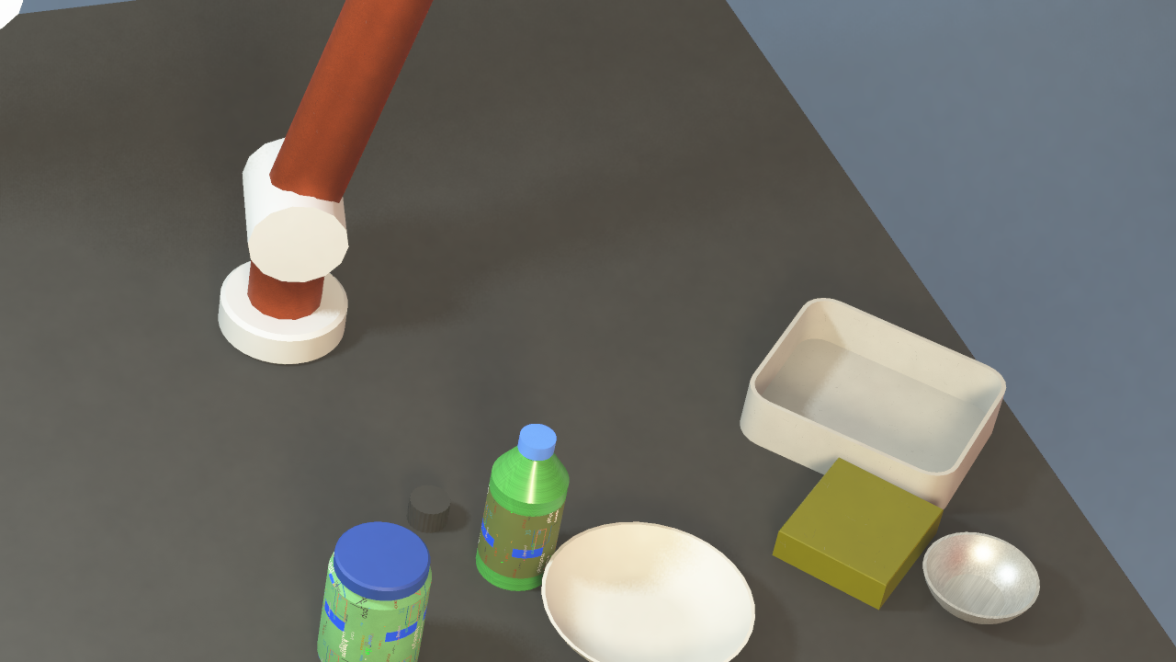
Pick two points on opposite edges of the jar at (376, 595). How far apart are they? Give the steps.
True size ≈ 8.1 cm
Edge pixels: (326, 588), (427, 602)
Size in the image = √((427 - 326)² + (602 - 588)²) = 102 px
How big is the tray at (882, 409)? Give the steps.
True size ≈ 20.9 cm
Edge pixels: (764, 358), (979, 452)
Size in the image = √((979 - 764)² + (452 - 358)²) = 235 px
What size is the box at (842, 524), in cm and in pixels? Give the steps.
True size ≈ 10.9 cm
Edge pixels: (801, 503), (915, 562)
Size in the image = √((915 - 801)² + (562 - 503)²) = 128 px
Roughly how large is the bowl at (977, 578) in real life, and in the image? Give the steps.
True size ≈ 9.7 cm
Edge pixels: (925, 578), (1038, 578)
Size in the image = 1038 - 925 = 113 px
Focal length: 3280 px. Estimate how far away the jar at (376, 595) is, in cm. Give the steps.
Distance from the camera = focal length × true size / size in the image = 3280 × 8.1 / 102 = 260.5 cm
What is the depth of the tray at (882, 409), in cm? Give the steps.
Distance from the camera = focal length × true size / size in the image = 3280 × 20.9 / 235 = 291.7 cm
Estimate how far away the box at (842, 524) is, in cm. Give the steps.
Distance from the camera = focal length × true size / size in the image = 3280 × 10.9 / 128 = 279.3 cm
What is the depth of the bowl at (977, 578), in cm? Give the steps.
Distance from the camera = focal length × true size / size in the image = 3280 × 9.7 / 113 = 281.6 cm
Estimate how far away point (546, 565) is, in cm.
272.8
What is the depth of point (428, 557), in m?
2.58
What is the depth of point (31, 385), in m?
2.83
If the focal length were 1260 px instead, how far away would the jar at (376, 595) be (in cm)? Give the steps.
Distance from the camera = focal length × true size / size in the image = 1260 × 8.1 / 102 = 100.1 cm
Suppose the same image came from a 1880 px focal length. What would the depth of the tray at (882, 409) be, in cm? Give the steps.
Distance from the camera = focal length × true size / size in the image = 1880 × 20.9 / 235 = 167.2 cm
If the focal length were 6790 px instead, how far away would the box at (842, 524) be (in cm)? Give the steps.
Distance from the camera = focal length × true size / size in the image = 6790 × 10.9 / 128 = 578.2 cm
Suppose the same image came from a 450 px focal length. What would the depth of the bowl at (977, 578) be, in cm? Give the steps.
Distance from the camera = focal length × true size / size in the image = 450 × 9.7 / 113 = 38.6 cm
